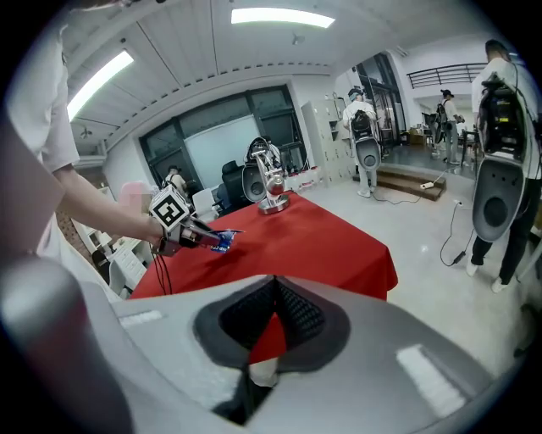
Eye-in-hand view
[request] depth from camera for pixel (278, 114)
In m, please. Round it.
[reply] 2.5 m
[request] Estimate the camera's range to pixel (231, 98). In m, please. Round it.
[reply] 2.2 m
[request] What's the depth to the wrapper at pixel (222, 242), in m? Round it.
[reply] 0.3 m
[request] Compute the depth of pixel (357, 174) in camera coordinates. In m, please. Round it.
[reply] 2.6 m
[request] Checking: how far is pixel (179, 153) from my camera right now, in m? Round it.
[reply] 2.3 m
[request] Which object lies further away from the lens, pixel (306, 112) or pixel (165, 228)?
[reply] pixel (306, 112)
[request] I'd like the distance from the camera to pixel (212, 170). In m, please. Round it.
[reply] 2.6 m
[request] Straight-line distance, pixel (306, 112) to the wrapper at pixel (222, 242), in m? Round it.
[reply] 2.9 m
